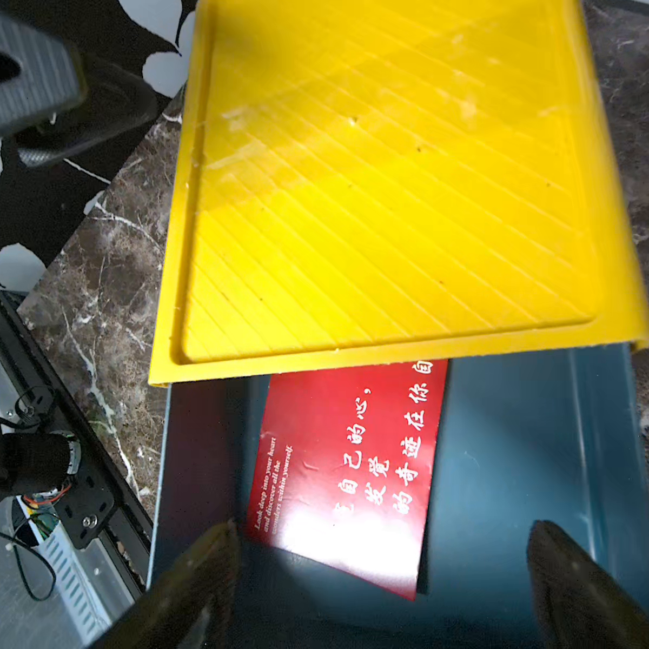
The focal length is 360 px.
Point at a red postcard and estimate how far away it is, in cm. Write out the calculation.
Location: (350, 424)
Opposite edges: (257, 455), (431, 480)
Size in the image = √((431 − 257)² + (480 − 455)²) = 176 px
Actual size ≈ 9.6 cm
Distance from the camera = focal length × actual size / size in the image = 360 × 9.6 / 176 = 19.6 cm
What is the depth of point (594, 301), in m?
0.11
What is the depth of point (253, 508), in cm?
20.0
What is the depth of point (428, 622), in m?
0.17
